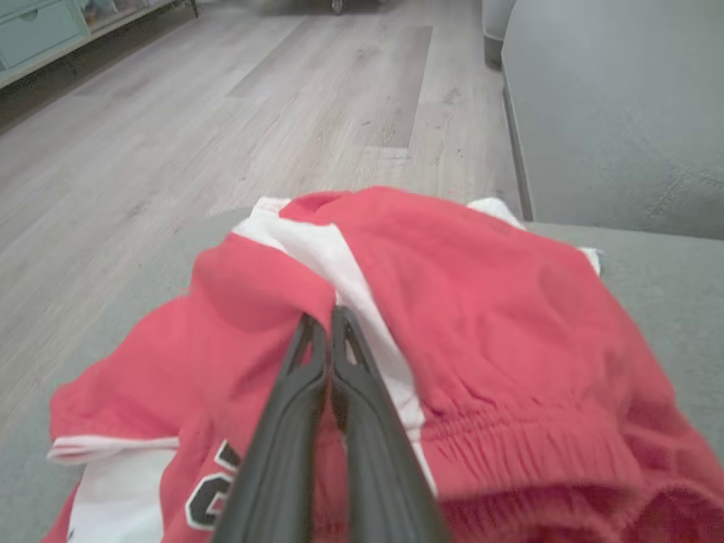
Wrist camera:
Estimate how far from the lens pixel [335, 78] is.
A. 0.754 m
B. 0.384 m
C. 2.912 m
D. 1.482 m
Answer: D
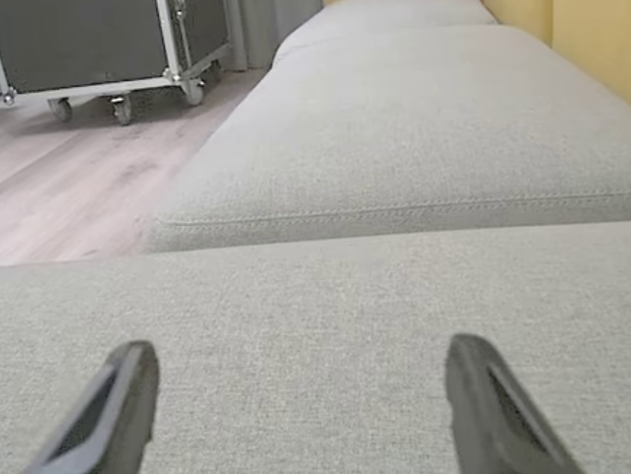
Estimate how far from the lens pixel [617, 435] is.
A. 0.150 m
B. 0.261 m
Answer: B
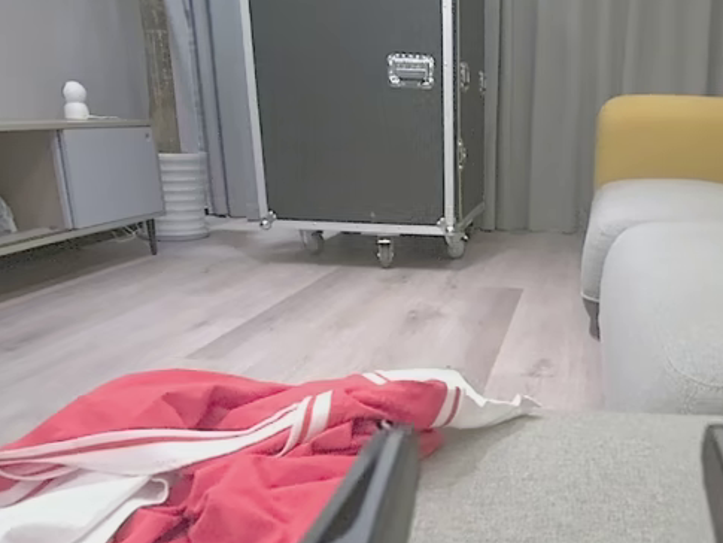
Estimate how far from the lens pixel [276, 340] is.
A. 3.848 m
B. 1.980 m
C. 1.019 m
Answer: B
